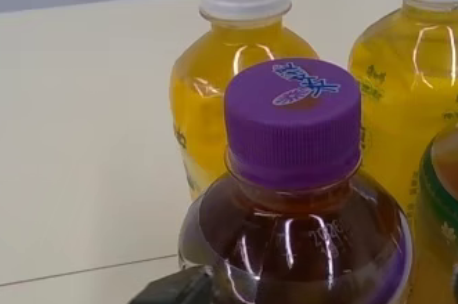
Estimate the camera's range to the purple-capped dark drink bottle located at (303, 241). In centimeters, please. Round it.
12 cm

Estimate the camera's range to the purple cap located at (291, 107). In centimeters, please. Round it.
11 cm

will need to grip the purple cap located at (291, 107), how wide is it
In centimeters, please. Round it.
3 cm

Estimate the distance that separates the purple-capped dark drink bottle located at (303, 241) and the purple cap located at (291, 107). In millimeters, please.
31 mm

